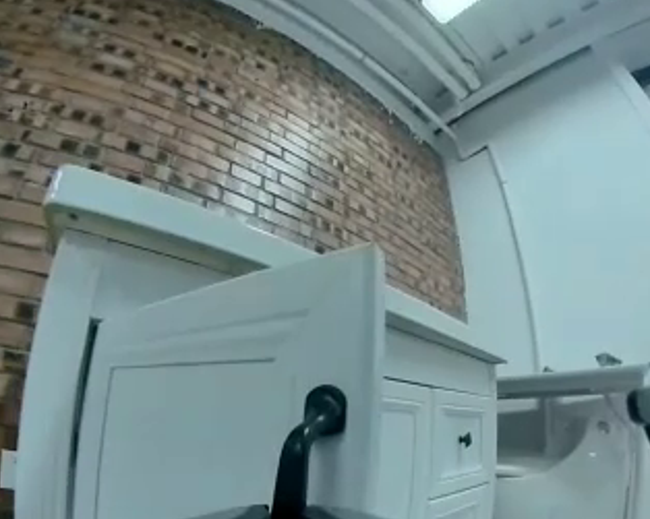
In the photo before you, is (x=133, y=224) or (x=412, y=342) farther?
(x=412, y=342)

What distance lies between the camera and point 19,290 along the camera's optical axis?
507mm

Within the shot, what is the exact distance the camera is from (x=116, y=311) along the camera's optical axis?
0.895 ft

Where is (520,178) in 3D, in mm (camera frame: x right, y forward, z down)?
(1130, 1772, -507)

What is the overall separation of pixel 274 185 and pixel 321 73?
0.894 m

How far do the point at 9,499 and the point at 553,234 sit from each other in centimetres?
229.3

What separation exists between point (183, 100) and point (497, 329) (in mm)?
1765

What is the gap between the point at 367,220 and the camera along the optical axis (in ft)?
4.555

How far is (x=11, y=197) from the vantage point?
561mm

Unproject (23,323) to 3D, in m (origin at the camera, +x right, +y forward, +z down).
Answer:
(-0.654, 0.488, 0.100)

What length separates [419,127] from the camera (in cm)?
216.9

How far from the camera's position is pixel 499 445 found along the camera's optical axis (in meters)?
1.307

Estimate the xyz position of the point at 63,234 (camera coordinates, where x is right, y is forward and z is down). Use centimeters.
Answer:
(-26.5, 26.2, -4.1)

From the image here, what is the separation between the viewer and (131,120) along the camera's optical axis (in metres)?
0.854

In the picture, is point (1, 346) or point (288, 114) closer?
point (1, 346)

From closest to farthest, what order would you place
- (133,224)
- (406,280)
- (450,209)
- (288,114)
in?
(133,224) < (288,114) < (406,280) < (450,209)

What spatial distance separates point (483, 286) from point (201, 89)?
1.663 metres

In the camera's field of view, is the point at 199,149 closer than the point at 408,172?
Yes

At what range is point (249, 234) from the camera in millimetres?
363

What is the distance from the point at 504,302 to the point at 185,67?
1.816m

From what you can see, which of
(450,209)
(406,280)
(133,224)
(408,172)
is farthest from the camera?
(450,209)

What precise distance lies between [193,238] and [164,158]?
718 mm

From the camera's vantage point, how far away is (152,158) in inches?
33.59
